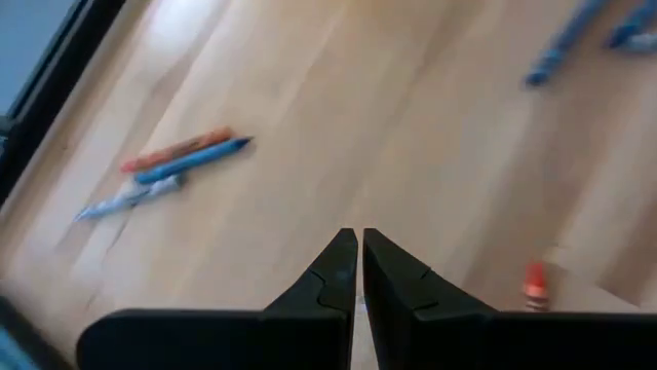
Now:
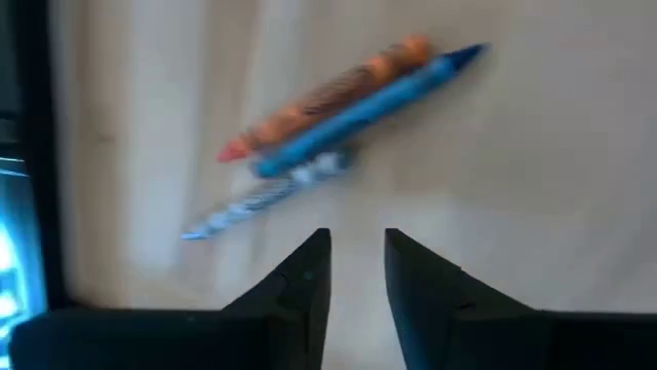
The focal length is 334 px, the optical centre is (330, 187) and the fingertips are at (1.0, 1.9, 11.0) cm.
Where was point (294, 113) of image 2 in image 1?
[164, 152]
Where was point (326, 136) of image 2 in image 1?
[176, 166]
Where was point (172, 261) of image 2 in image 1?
[63, 234]
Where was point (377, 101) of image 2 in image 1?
[202, 153]
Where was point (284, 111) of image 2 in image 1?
[161, 151]
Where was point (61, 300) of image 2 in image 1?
out of view
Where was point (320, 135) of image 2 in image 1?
[173, 165]
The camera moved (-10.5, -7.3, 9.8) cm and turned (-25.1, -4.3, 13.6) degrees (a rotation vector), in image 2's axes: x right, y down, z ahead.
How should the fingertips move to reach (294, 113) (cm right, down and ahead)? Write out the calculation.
In image 1: (164, 152)
Lens distortion: small
Without the rotation = (164, 152) rotated by (25.1, 4.3, -13.6) degrees = (154, 36)
Disparity in x = 154 - 294 = -140 px
Pixels from centre = 154 - 330 = -176 px
Depth = (focal length × move right - pixels from centre × move ahead) / disparity = (334 × (-10.5) - (-176) × 9.8) / (-140) = (-3507 - (-1724.8)) / (-140) = -1782.2 / (-140) = 12.7 cm
Right of the camera = (x - centre x) × depth / focal length = (294 - 330) × 12.7 / 334 = -1.4 cm
Down from the camera = (y - centre y) × depth / focal length = (113 - 187) × 12.7 / 334 = -2.8 cm
Offset = (right, down, depth) - fingertips = (-1.4, -2.8, 12.7) - (1.0, 1.9, 11.0) = (-2.4, -4.7, 1.7) cm
Is that point where the fingertips would close? no
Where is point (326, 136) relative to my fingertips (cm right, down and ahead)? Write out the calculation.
In image 1: (176, 166)
Lens distortion: small
Without the rotation = (176, 166) rotated by (25.1, 4.3, -13.6) degrees = (172, 49)
Disparity in x = 172 - 326 = -154 px
Pixels from centre = 172 - 330 = -158 px
Depth = (focal length × move right - pixels from centre × move ahead) / disparity = (334 × (-10.5) - (-158) × 9.8) / (-154) = (-3507 - (-1548.4)) / (-154) = -1958.6 / (-154) = 12.7 cm
Right of the camera = (x - centre x) × depth / focal length = (326 - 330) × 12.7 / 334 = -0.2 cm
Down from the camera = (y - centre y) × depth / focal length = (136 - 187) × 12.7 / 334 = -1.9 cm
Offset = (right, down, depth) - fingertips = (-0.2, -1.9, 12.7) - (1.0, 1.9, 11.0) = (-1.2, -3.8, 1.7) cm
Is that point where the fingertips would close? no
